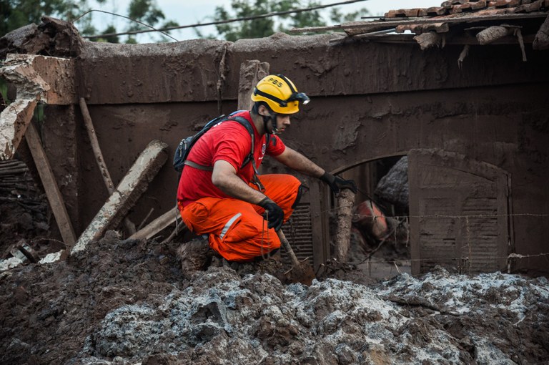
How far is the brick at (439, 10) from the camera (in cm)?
658.6
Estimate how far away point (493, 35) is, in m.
5.762
